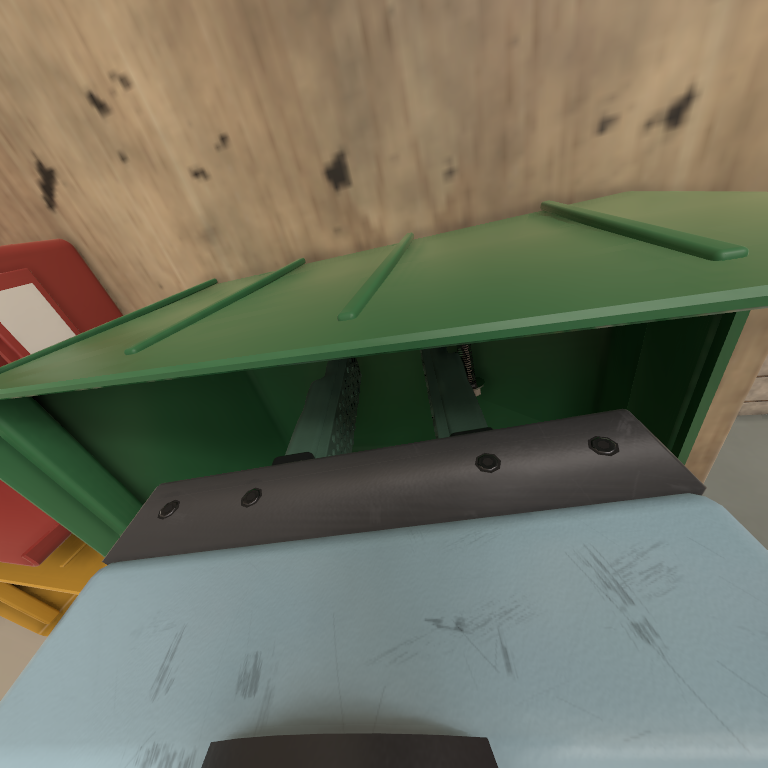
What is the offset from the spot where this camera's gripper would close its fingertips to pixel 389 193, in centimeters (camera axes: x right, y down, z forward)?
(0.0, -7.4, -1.0)

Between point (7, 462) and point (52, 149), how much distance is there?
16.8 centimetres

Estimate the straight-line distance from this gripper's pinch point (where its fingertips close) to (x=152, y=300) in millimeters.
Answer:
171

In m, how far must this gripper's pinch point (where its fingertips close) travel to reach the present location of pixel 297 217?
0.085

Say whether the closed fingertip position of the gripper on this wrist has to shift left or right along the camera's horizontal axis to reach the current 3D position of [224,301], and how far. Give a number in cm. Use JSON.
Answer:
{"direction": "left", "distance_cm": 5.7}

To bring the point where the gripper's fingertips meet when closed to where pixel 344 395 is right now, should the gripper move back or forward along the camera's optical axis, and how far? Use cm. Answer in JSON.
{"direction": "back", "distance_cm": 3.4}

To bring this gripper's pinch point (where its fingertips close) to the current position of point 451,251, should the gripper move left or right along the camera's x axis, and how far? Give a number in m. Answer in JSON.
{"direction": "right", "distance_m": 0.019}

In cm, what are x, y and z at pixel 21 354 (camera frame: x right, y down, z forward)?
(-19.3, -1.6, 15.9)

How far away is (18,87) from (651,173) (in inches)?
11.55

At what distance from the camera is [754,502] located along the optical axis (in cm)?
85.0

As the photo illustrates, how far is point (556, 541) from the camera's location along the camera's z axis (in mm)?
44

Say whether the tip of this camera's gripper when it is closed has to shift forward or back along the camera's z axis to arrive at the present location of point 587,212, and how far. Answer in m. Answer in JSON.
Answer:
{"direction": "back", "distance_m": 0.067}

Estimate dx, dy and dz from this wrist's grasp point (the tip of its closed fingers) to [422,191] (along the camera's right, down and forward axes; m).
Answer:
(0.016, -0.073, -0.013)

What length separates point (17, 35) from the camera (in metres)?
0.135

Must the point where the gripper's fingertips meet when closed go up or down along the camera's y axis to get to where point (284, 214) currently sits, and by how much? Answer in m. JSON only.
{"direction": "up", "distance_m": 0.072}

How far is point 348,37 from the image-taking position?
116 mm

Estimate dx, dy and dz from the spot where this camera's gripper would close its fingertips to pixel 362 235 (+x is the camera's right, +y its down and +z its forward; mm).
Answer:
(-13, -61, 2)

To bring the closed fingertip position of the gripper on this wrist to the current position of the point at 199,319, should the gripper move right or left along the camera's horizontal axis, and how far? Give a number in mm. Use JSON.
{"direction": "left", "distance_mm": 59}

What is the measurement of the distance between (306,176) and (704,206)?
14.7 centimetres

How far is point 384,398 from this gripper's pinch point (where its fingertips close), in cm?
6.0
